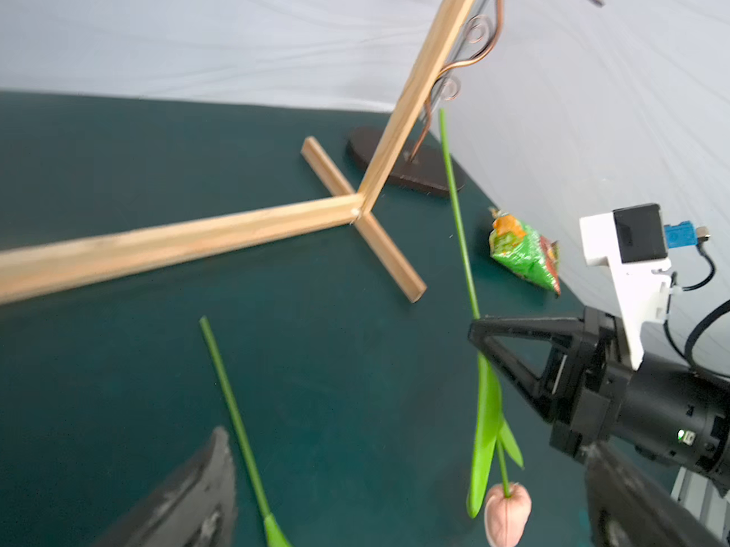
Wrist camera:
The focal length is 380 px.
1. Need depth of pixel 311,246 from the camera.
Estimated at 44.7 centimeters.
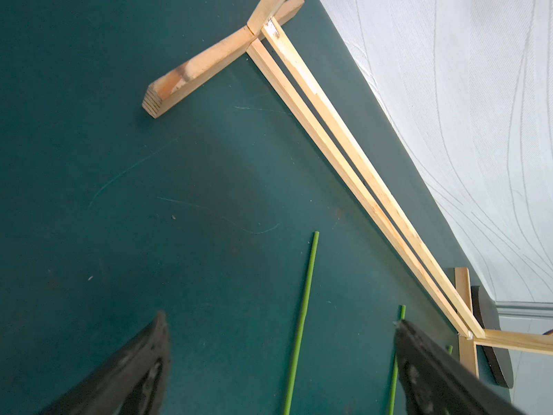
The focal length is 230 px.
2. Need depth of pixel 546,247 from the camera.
Estimated at 51.9 centimeters.
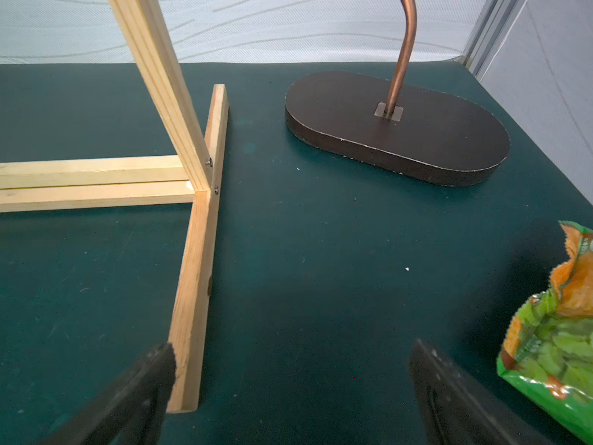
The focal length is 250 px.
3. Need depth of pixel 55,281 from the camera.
Estimated at 16.6 centimeters.
